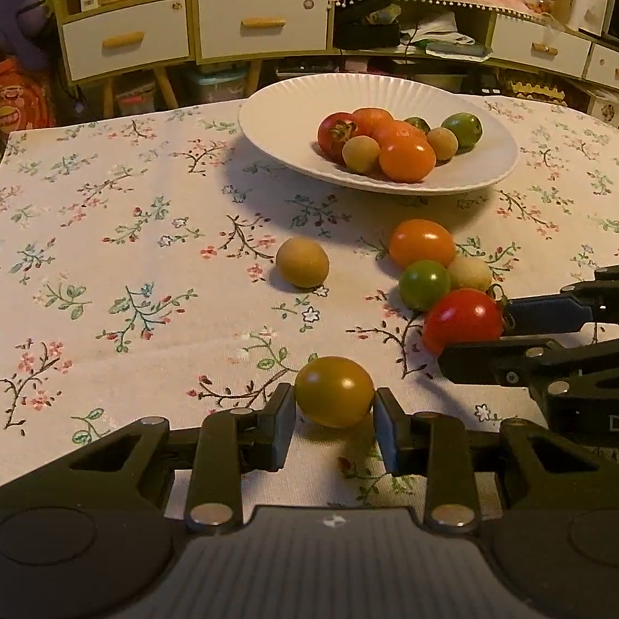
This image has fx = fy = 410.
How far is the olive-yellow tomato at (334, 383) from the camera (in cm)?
15.4
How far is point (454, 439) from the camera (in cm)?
8.7
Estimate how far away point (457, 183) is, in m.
0.244
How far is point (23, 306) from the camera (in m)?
0.197
